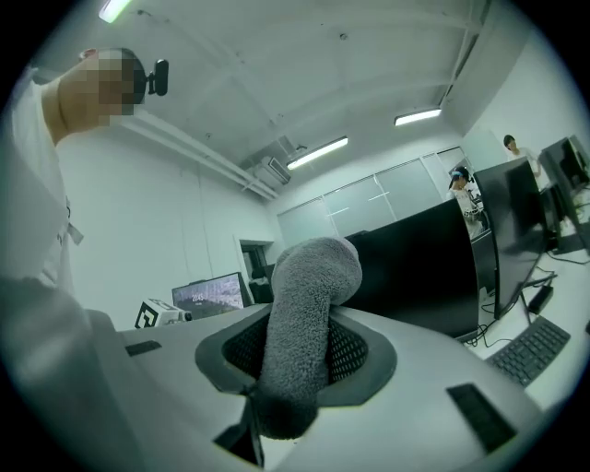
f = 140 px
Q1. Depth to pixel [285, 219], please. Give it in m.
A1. 3.330 m.

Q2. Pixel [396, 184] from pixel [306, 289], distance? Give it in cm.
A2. 334.3 cm.

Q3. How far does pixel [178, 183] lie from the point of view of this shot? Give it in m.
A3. 1.494 m.

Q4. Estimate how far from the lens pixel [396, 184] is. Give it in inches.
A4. 96.6 in.

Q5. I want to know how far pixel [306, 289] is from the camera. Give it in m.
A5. 0.083 m.

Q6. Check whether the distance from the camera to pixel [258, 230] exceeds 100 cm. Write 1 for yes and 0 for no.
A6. 1

